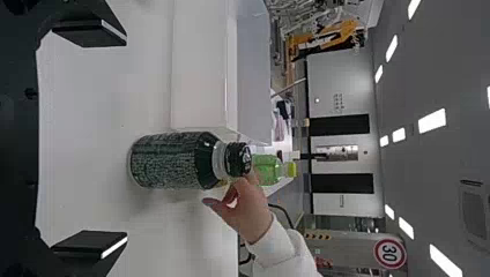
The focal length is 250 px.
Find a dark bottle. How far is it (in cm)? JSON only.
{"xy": [179, 161], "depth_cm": 25.8}
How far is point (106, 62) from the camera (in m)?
0.258
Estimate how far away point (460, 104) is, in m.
3.309
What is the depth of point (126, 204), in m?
0.274
